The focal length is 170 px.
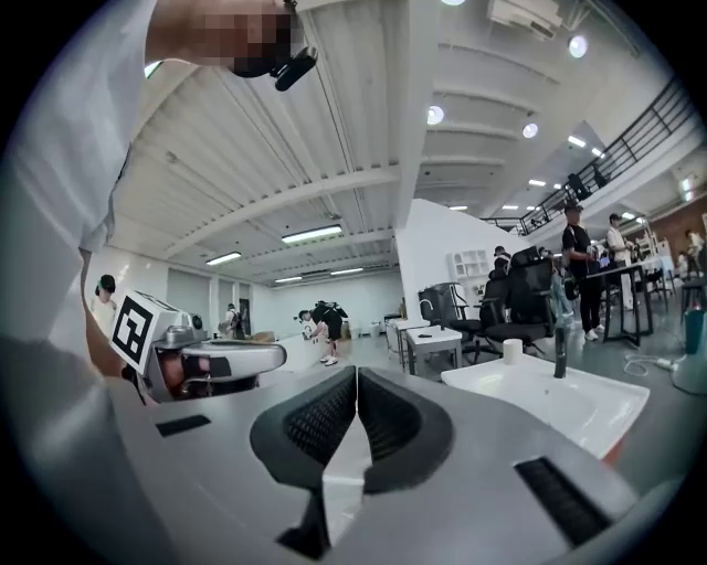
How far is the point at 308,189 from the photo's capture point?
8.993ft

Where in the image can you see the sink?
(552, 403)

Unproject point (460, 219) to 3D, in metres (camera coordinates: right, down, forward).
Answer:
(3.676, -2.270, 5.183)

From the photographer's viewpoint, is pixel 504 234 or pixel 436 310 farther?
pixel 504 234

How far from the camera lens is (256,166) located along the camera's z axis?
2095 mm

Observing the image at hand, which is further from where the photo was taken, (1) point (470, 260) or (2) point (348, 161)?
(1) point (470, 260)

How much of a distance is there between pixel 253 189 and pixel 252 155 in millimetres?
818

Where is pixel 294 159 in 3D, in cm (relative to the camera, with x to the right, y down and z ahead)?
(-97.2, -192.0, 215.9)

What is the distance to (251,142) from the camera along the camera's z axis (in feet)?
5.48

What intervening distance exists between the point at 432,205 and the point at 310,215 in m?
4.31

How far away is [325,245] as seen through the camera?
5.30 metres

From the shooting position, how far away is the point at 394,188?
10.059 feet

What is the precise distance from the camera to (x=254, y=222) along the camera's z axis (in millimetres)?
3633

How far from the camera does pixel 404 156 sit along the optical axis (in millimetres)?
2028

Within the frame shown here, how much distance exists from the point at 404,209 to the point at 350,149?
1760mm

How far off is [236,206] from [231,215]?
26.1 centimetres

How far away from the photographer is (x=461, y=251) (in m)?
4.94

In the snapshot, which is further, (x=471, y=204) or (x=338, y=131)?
(x=471, y=204)
